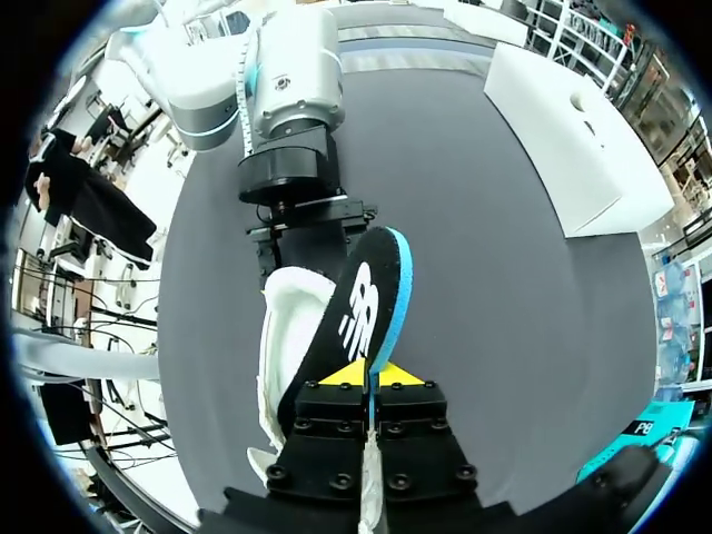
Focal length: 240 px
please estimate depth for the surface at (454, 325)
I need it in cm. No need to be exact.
24 cm
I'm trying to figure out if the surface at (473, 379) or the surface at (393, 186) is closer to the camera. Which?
The surface at (473, 379)
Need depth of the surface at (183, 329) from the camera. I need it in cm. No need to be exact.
26 cm
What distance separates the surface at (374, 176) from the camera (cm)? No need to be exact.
30 cm
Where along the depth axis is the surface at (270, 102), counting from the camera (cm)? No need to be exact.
15 cm
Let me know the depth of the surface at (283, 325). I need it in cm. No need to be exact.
17 cm
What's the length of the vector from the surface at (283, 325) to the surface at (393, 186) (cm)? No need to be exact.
22 cm
